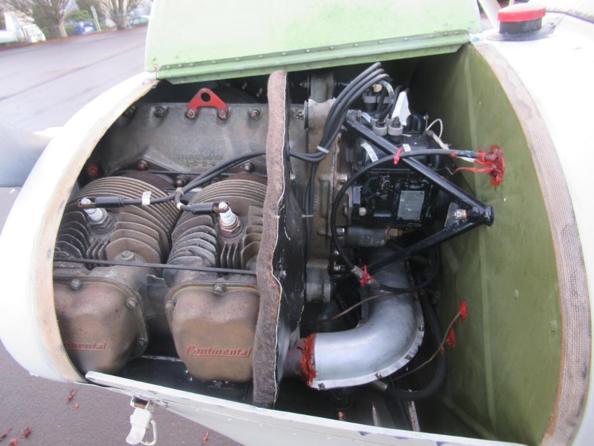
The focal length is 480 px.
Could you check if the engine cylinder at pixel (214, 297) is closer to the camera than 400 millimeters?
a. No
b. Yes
a
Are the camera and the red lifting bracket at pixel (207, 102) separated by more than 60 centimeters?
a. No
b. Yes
b
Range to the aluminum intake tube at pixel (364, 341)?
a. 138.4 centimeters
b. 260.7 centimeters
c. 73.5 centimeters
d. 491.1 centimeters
c
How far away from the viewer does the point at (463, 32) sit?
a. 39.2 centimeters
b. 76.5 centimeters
b
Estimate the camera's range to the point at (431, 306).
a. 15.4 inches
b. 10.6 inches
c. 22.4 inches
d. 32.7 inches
d
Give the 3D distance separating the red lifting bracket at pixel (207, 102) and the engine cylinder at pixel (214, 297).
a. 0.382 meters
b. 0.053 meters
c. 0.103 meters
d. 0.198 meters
a
